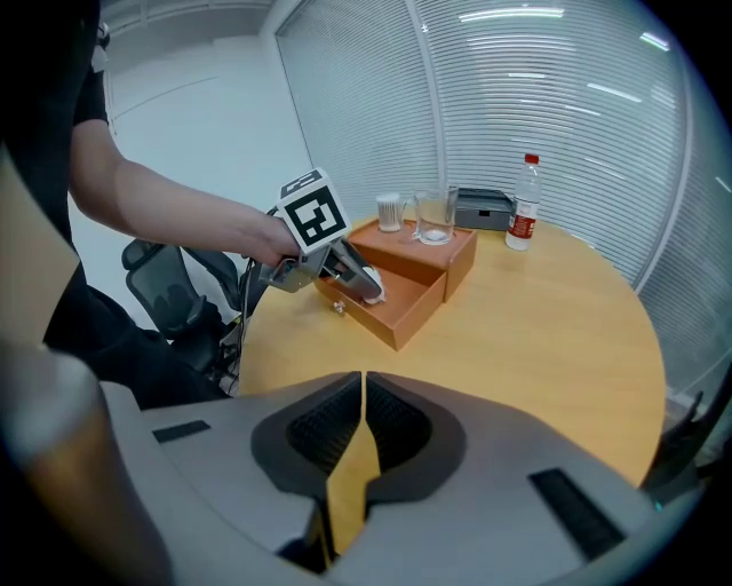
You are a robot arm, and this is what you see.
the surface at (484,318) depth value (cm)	24.0
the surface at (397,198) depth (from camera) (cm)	33.2
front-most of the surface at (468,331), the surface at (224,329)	surface at (468,331)
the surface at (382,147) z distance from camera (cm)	81.6
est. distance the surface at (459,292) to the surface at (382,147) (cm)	97.6
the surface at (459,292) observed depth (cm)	29.2
